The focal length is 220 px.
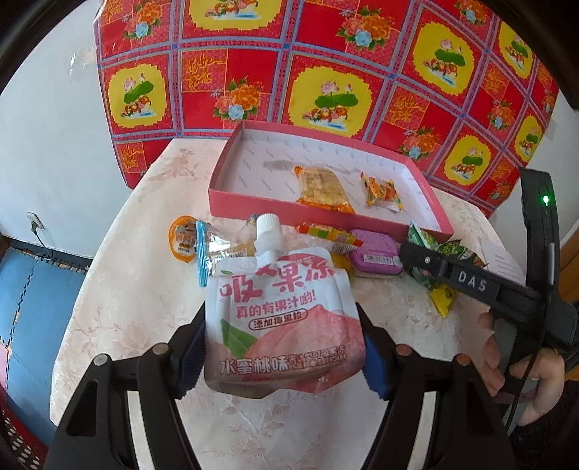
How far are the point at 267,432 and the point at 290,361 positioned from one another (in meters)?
0.080

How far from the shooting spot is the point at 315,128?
0.294 metres

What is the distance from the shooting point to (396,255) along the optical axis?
19.1 centimetres

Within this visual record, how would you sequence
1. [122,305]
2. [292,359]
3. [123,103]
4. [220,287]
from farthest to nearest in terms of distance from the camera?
[123,103], [122,305], [220,287], [292,359]

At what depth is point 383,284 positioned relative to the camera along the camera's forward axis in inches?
7.45

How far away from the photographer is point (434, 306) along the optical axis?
0.182m

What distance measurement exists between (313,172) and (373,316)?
0.156 meters

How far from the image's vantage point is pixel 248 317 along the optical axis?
0.094 metres

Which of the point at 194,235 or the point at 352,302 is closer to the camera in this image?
the point at 352,302

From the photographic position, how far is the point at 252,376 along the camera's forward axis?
7.7 centimetres

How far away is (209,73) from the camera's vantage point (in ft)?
0.717

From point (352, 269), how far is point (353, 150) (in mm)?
222

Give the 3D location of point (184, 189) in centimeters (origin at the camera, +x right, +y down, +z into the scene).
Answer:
(-10.5, -6.2, 22.1)

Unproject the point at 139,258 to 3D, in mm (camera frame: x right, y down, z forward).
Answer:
(-120, 11, 162)

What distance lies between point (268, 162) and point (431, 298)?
0.825ft

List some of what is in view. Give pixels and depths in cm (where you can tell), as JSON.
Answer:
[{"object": "peach jelly pouch", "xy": [282, 317], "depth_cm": 9.3}, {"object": "orange-wrapped bar", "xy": [321, 189], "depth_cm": 19.9}, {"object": "small candy packet", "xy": [381, 192], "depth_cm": 24.0}, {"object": "pink box", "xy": [326, 220]}, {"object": "purple tin", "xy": [376, 251], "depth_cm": 18.9}, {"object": "orange jelly cup", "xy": [182, 242], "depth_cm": 16.4}]

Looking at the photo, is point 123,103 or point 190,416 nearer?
point 190,416

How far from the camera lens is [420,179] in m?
0.281
